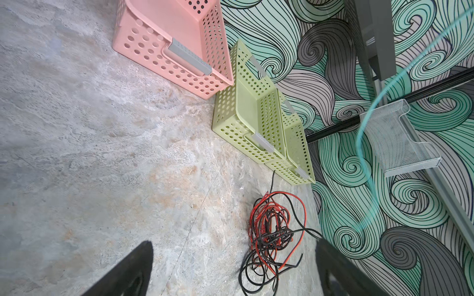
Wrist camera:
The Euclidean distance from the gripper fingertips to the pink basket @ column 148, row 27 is 11.0 inches.
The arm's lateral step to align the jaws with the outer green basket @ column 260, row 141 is 2.6 inches to the right.
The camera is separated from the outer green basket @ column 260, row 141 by 14.7 inches.
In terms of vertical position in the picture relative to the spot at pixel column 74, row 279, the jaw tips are further up.
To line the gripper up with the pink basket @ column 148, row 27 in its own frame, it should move 4.5 inches to the left and 5.1 inches up.
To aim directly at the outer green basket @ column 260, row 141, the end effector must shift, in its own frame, down.
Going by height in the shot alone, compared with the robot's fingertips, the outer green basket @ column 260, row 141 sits higher.
